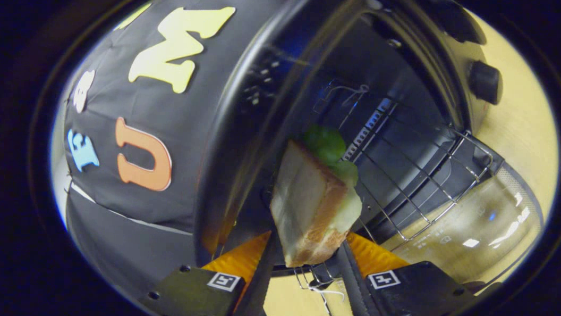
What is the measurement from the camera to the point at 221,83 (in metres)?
0.434

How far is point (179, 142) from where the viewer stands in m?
0.491

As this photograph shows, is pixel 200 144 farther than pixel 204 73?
Yes

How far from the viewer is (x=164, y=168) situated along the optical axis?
514 millimetres

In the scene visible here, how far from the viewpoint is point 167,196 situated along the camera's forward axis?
1.840 feet

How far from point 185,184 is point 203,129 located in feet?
0.808

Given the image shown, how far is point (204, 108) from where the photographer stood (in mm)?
460

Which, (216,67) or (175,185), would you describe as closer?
(216,67)

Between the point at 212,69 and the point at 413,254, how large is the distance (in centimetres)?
61.5

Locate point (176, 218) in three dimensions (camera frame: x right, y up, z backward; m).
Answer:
(-0.481, -0.294, -0.610)

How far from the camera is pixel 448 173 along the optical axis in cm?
9.9

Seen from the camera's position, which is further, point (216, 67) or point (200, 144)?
point (200, 144)

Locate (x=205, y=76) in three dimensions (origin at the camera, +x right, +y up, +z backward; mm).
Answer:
(-233, 274, -418)

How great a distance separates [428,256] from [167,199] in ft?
2.565

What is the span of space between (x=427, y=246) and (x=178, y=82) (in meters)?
0.675

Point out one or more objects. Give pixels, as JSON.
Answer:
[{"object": "sandwich", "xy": [309, 207]}]

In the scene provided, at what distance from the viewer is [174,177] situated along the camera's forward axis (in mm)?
536

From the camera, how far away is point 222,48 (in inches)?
14.98
